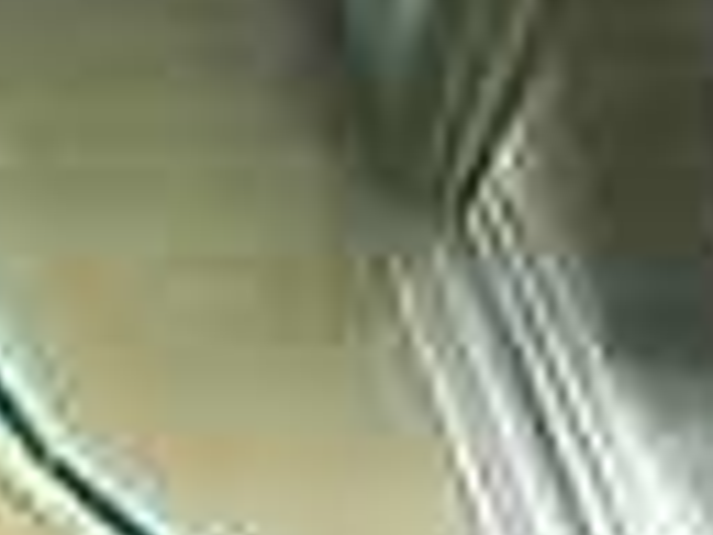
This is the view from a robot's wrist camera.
**Quick one: depth of point column 473, row 362?**
4.0 feet

**What's the z-distance of point column 206, row 362 from the camera?**
4.0 feet

**I need to know: is the ribbed metal track seen at column 506, row 473 over 2.9 feet from the camera? Answer yes or no.**
yes

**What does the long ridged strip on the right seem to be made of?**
Metal, possibly aluminium.

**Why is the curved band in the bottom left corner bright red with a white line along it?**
The band is actually pale mint green, and the line along it is black.

**what is distance between the ribbed metal track seen at column 506, row 473 and point column 473, row 362**
0.4 feet

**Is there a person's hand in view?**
No, none is visible.

